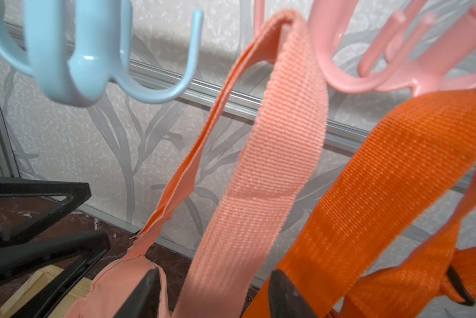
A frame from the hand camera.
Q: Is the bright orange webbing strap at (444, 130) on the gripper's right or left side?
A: right
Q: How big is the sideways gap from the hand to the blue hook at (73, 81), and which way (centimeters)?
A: left 5 centimeters
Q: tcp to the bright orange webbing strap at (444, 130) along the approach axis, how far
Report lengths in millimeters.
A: about 13 millimeters
